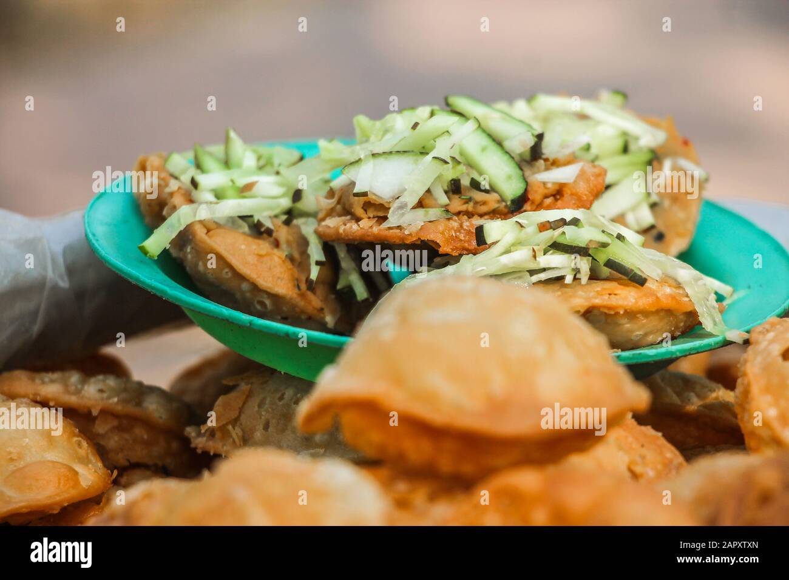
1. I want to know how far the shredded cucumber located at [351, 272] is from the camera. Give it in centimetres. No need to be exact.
39 cm
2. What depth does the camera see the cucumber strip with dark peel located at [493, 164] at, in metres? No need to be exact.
0.38 m
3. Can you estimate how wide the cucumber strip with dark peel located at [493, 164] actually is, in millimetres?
11 mm
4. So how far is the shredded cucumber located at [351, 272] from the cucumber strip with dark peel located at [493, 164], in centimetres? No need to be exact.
6 cm
